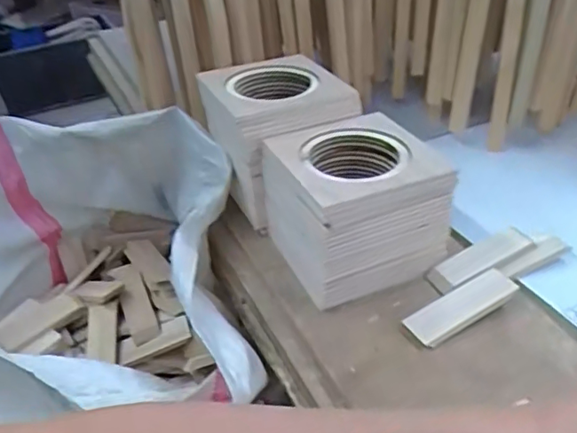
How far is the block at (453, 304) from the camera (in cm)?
44.9
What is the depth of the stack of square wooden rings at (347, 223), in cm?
49.6
